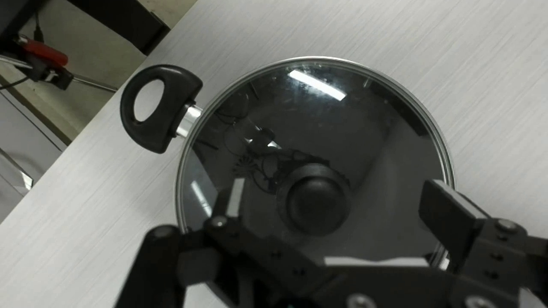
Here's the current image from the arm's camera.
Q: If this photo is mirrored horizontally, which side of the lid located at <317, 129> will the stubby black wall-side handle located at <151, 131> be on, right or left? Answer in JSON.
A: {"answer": "right"}
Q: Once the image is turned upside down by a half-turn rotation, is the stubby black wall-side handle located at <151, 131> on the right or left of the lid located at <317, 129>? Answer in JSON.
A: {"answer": "right"}
